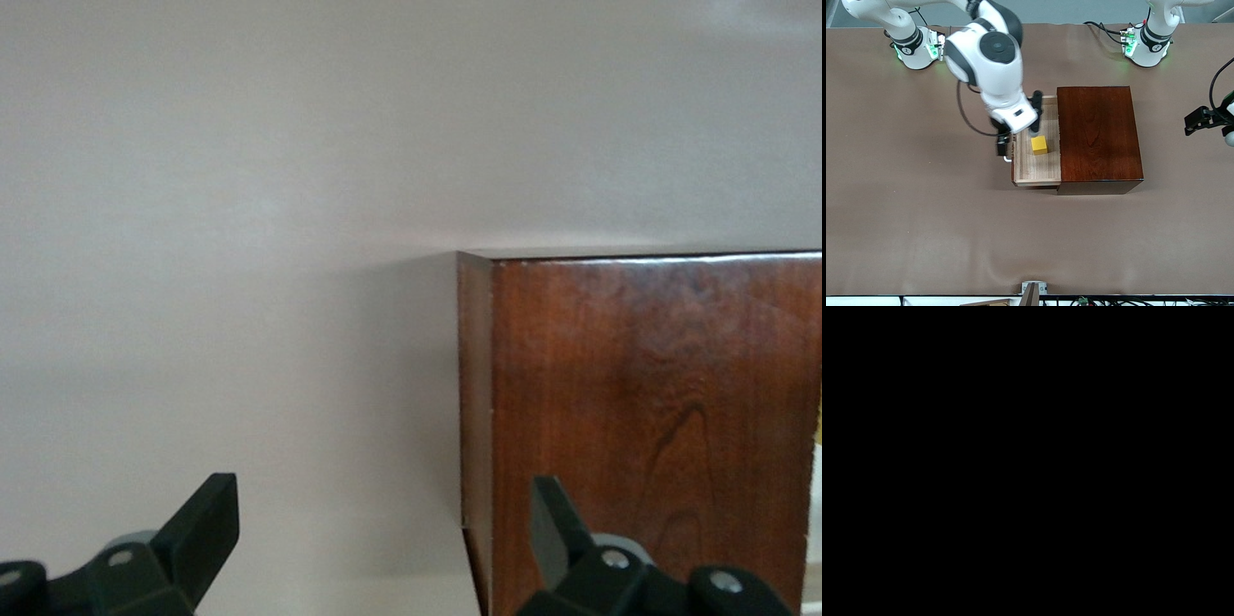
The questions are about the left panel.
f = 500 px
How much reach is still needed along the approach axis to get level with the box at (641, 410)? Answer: Approximately 214 mm
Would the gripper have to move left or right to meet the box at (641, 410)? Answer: Right
